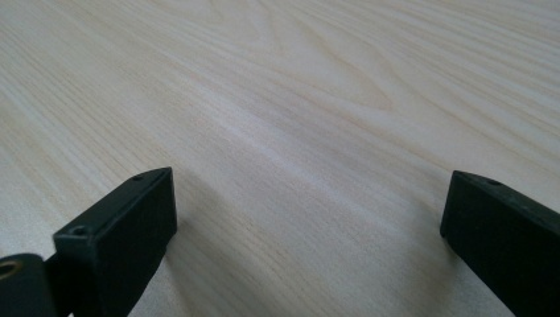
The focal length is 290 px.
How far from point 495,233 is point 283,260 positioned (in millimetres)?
58

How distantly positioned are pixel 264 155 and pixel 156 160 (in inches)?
1.65

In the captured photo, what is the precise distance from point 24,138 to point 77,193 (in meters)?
0.039

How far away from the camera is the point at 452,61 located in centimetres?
13.5

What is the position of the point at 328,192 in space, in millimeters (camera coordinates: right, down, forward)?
(18, 12, 104)

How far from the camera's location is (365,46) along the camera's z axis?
5.49 inches

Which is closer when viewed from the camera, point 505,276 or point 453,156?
point 505,276

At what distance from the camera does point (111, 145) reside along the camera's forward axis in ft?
0.375

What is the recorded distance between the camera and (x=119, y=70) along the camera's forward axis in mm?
133

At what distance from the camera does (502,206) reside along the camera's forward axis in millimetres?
62

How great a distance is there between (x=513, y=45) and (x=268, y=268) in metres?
0.156

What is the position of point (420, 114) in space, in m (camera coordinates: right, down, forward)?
(0.060, -0.019, 0.121)

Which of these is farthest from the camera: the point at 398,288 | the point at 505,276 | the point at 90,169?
the point at 90,169

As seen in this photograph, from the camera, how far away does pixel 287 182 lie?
0.106 meters

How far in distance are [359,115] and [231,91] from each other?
0.056 m

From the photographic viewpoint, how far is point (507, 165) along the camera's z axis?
4.30 inches

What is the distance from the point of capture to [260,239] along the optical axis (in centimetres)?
9.7

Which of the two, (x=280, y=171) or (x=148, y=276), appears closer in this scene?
(x=148, y=276)

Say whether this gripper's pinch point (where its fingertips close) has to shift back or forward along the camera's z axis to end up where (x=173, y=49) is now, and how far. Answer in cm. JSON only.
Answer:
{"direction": "forward", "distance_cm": 2.7}

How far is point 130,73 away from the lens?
13.2cm

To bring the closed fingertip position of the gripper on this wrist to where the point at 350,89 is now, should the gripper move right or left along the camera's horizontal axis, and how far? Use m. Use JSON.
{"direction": "right", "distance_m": 0.023}

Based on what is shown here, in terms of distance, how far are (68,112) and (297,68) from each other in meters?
0.102

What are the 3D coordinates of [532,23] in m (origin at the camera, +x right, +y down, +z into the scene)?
(0.130, -0.070, 0.147)

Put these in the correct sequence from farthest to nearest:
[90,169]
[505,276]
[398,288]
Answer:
1. [90,169]
2. [398,288]
3. [505,276]

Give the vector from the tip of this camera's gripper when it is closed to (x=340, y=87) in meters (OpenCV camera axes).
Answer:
(0.018, -0.038, 0.015)

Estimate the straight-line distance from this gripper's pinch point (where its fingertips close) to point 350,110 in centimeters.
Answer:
3.5

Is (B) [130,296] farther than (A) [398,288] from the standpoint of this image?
No
